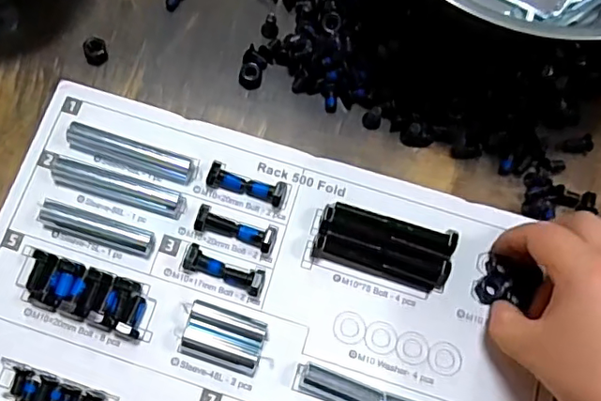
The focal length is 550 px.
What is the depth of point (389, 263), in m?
0.349
